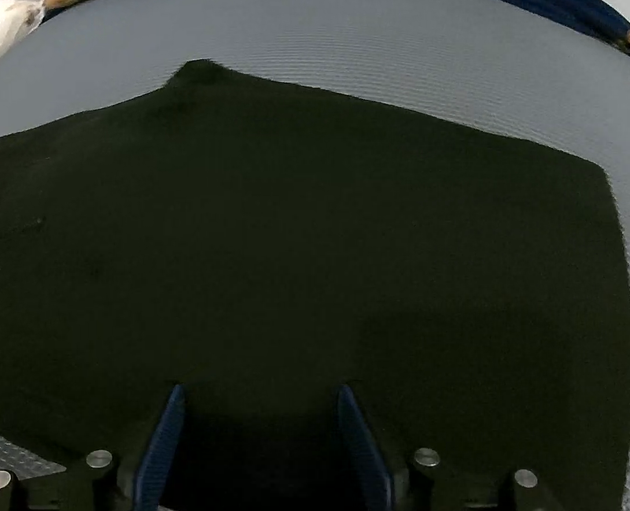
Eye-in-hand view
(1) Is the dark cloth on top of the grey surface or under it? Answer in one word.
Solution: On
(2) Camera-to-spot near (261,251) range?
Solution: about 14.0 centimetres
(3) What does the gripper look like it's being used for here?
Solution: It seems to be handling or folding a piece of dark cloth.
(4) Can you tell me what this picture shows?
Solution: A dark piece of fabric lies spread on a light grey textured surface, with the blue-tipped fingers of a gripper at the bottom edge.
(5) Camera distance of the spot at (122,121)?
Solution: about 18.7 centimetres
